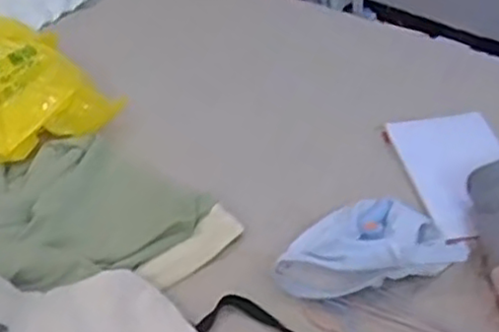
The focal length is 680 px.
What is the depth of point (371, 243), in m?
0.73
